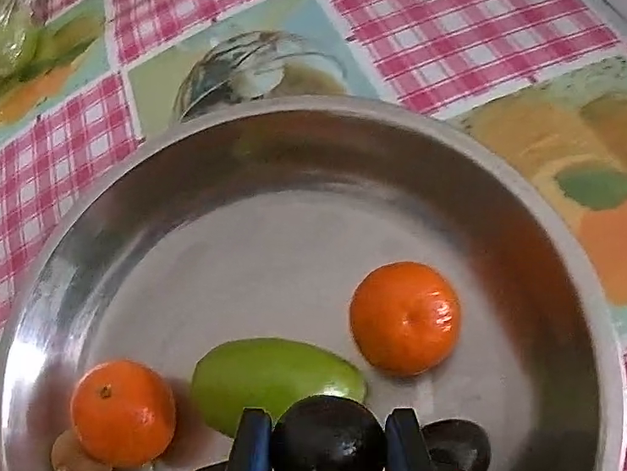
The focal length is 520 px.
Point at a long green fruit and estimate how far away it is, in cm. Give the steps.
Pixel: (278, 379)
Opposite edges: (191, 400), (343, 358)
Span in pixels = sqrt((343 - 191)**2 + (400 - 358)**2) = 158 px
Physical span ~ 5.4 cm
Depth = focal length * physical span / span in pixels = 520 * 5.4 / 158 = 17.8 cm
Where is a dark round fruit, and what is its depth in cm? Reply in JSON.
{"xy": [329, 445], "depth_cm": 11.1}
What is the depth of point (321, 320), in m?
0.199
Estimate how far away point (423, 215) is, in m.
0.195
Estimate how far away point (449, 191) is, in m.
0.184
